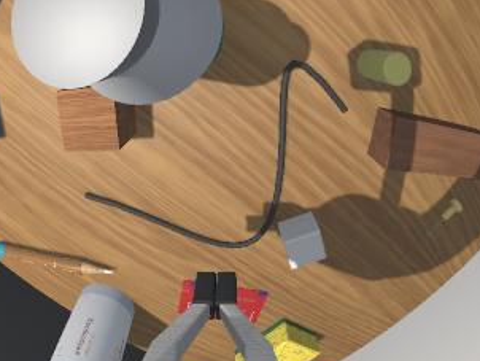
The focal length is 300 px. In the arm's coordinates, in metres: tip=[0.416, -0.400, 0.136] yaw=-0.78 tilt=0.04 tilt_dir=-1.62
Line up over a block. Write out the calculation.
Block: at (94, 121)
Where the gripper would land: (220, 187)
Gap right in the image ~ -0.076 m
Gap up in the image ~ 0.067 m
Image right, in the arm's axes = (cos(yaw), sin(yaw)) = (cos(-0.78), sin(-0.78)) = (0.711, -0.703)
Image up, in the arm's axes = (-sin(yaw), cos(yaw)) = (0.703, 0.711)
Move = gap right * image right + gap up * image up = -0.076 * (0.711, -0.703) + 0.067 * (0.703, 0.711) = (-0.007, 0.101) m
Target = tip + move = (0.416, -0.400) + (-0.007, 0.101) = (0.409, -0.299) m
Distance to move = sqrt((-0.007)**2 + 0.101**2) = 0.101 m
Lined up already (within 0.02 m)? 0.101 >= 0.02, so no
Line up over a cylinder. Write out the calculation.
Cylinder: at (385, 65)
Where the gripper would land: (220, 187)
Gap right in the image ~ 0.102 m
Gap up in the image ~ 0.101 m
Image right, in the arm's axes = (cos(yaw), sin(yaw)) = (cos(-0.78), sin(-0.78)) = (0.711, -0.703)
Image up, in the arm's axes = (-sin(yaw), cos(yaw)) = (0.703, 0.711)
Move = gap right * image right + gap up * image up = 0.102 * (0.711, -0.703) + 0.101 * (0.703, 0.711) = (0.144, 0.000) m
Target = tip + move = (0.416, -0.400) + (0.144, 0.000) = (0.560, -0.400) m
Distance to move = sqrt(0.144**2 + 0.000**2) = 0.144 m
Lined up already (within 0.02 m)? 0.144 >= 0.02, so no
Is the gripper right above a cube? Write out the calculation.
Cube: at (302, 239)
Where the gripper would land: (220, 187)
Gap right in the image ~ 0.063 m
Gap up in the image ~ -0.031 m
Image right, in the arm's axes = (cos(yaw), sin(yaw)) = (cos(-0.78), sin(-0.78)) = (0.711, -0.703)
Image up, in the arm's axes = (-sin(yaw), cos(yaw)) = (0.703, 0.711)
Move = gap right * image right + gap up * image up = 0.063 * (0.711, -0.703) + (-0.031) * (0.703, 0.711) = (0.023, -0.066) m
Target = tip + move = (0.416, -0.400) + (0.023, -0.066) = (0.439, -0.466) m
Distance to move = sqrt(0.023**2 + (-0.066)**2) = 0.070 m
Lined up (within 0.02 m)? 0.070 >= 0.02, so no
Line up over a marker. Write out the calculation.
Marker: at (48, 260)
Where the gripper would land: (220, 187)
Gap right in the image ~ -0.172 m
Gap up in the image ~ -0.072 m
Image right, in the arm's axes = (cos(yaw), sin(yaw)) = (cos(-0.78), sin(-0.78)) = (0.711, -0.703)
Image up, in the arm's axes = (-sin(yaw), cos(yaw)) = (0.703, 0.711)
Move = gap right * image right + gap up * image up = -0.172 * (0.711, -0.703) + (-0.072) * (0.703, 0.711) = (-0.173, 0.070) m
Target = tip + move = (0.416, -0.400) + (-0.173, 0.070) = (0.243, -0.330) m
Distance to move = sqrt((-0.173)**2 + 0.070**2) = 0.187 m
Lined up already (within 0.02 m)? 0.187 >= 0.02, so no
